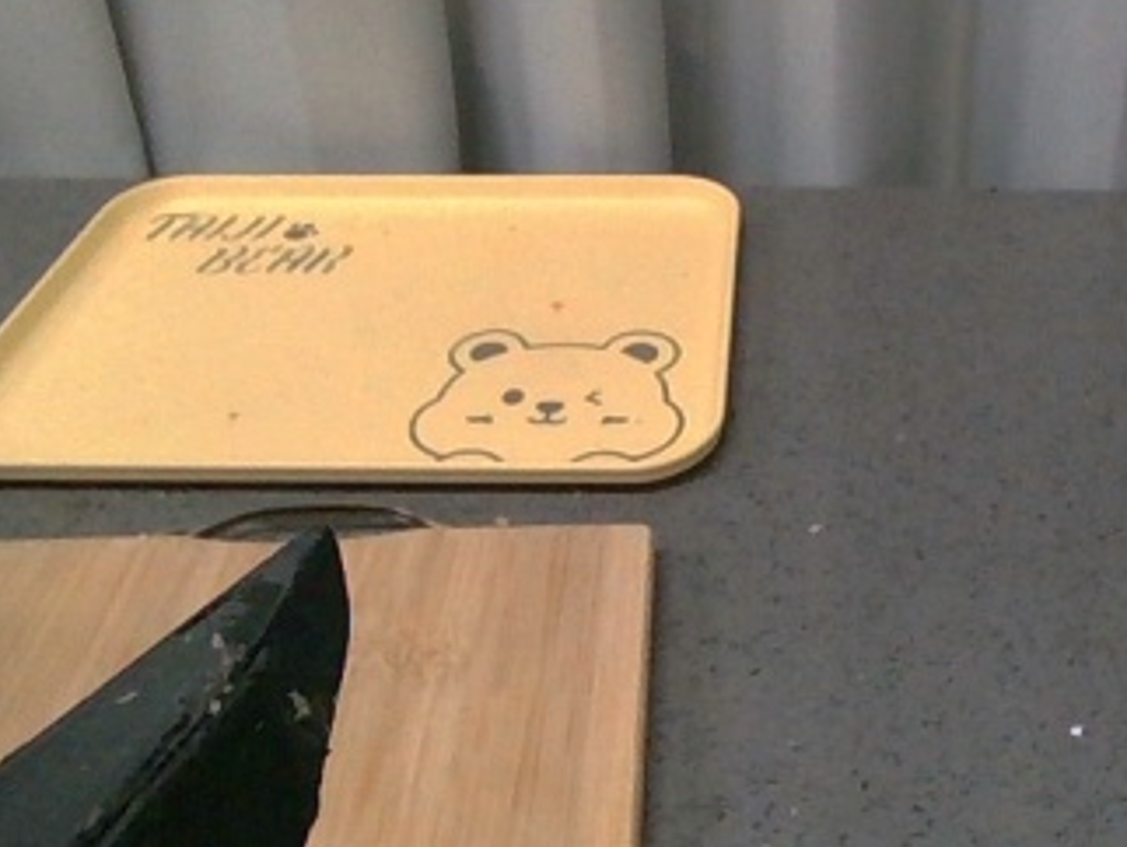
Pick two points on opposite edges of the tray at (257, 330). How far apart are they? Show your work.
Real size ≈ 31.1 cm
Edge pixels: (1, 329), (729, 329)
Size in the image = 729 - 1 = 728 px
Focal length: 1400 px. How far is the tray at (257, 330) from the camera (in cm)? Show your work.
Depth = focal length × real size / size in the image = 1400 × 31.1 / 728 = 59.8 cm
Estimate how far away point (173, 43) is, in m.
0.700
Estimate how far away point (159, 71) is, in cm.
71.3
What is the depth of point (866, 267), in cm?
66.0
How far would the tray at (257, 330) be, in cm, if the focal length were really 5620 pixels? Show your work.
Depth = focal length × real size / size in the image = 5620 × 31.1 / 728 = 240.1 cm
